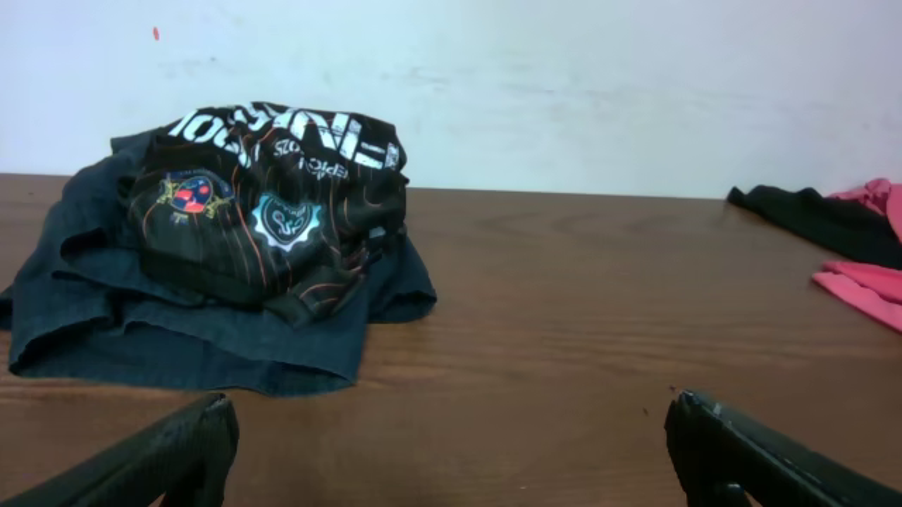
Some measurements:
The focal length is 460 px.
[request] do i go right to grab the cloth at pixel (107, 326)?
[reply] no
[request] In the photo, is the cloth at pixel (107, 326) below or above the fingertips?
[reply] The cloth at pixel (107, 326) appears above the fingertips in the photo.
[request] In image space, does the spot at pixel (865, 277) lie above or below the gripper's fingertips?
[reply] In the shot, the spot at pixel (865, 277) is above the gripper's fingertips.
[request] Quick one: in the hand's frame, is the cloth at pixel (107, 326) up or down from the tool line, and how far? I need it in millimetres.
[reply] Shift 104 millimetres down.
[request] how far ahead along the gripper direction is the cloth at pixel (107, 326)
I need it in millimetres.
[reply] Roughly 180 millimetres ahead of the tips.
